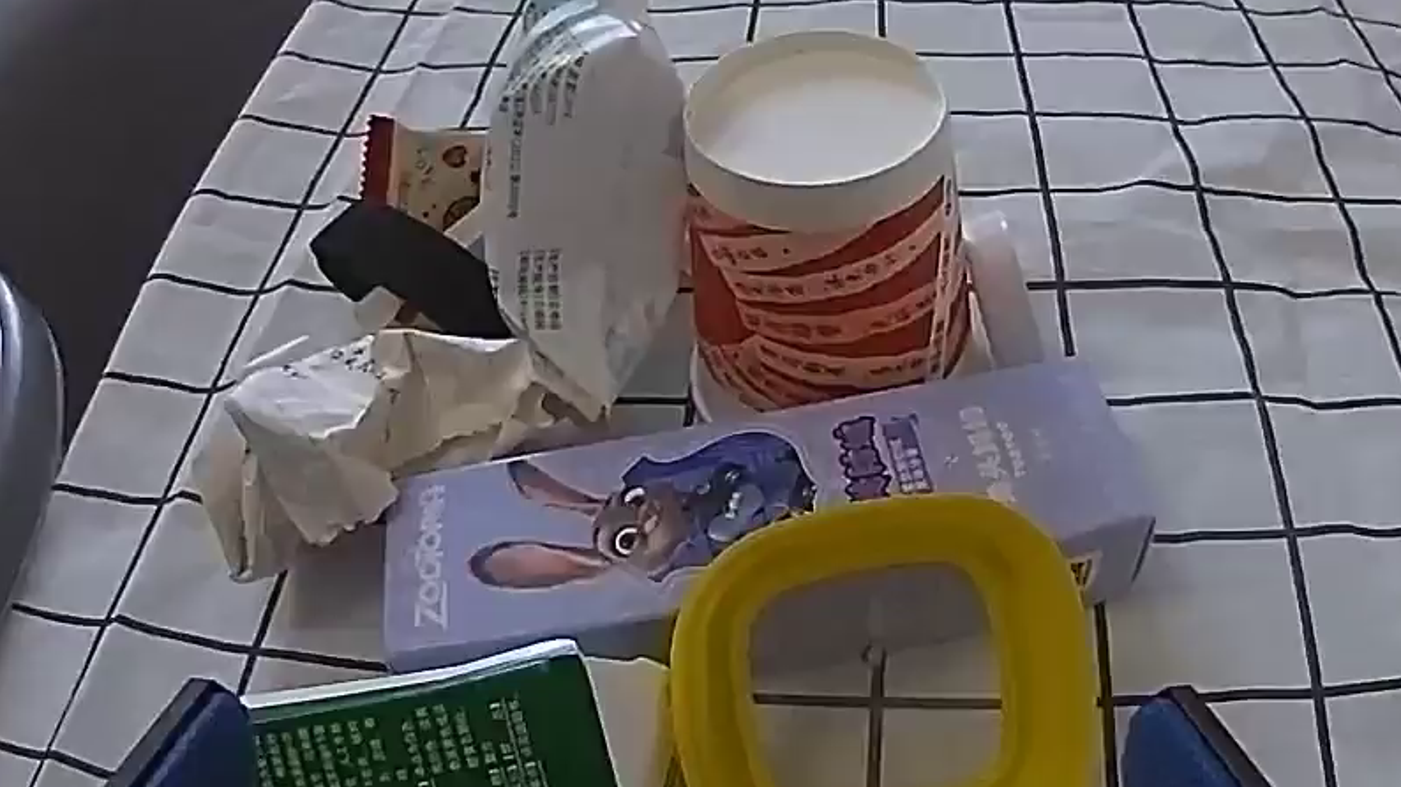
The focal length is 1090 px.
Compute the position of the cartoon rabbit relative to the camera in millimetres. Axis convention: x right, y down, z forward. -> -1, 23, 208
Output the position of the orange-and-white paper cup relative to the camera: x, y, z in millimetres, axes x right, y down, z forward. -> 25, -46, 199
